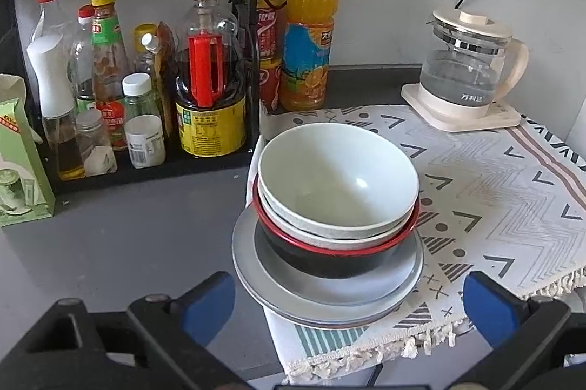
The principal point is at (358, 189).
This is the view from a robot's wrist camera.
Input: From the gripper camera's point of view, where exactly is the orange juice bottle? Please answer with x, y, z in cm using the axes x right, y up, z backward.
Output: (-6.2, 27.7, -60.4)
